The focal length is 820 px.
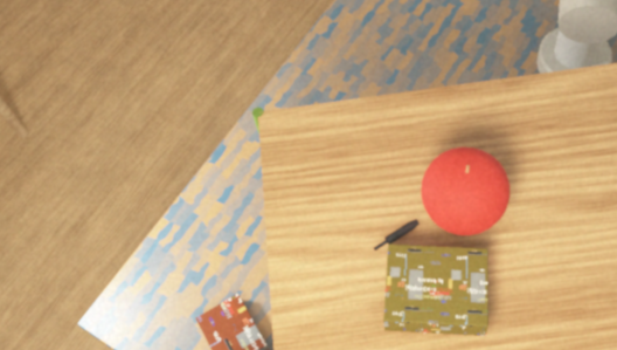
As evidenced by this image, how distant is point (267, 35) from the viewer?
2222mm

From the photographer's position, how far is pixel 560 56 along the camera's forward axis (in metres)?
1.263

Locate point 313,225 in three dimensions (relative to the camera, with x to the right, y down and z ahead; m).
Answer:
(0.005, 0.047, 0.763)

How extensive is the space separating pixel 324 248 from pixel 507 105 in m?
0.232

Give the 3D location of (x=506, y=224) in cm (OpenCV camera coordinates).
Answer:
(18.1, 4.5, 74.0)

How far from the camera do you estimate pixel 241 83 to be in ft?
7.082

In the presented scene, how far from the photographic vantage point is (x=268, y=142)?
2.659 feet

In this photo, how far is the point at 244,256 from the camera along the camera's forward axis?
122.4 centimetres

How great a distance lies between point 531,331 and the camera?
0.693m

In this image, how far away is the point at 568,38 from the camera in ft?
3.867

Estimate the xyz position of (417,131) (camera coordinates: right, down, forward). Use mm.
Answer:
(107, -42, 796)

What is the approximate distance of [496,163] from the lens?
0.702 meters

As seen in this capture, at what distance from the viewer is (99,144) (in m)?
2.122

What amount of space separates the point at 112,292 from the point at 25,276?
844mm
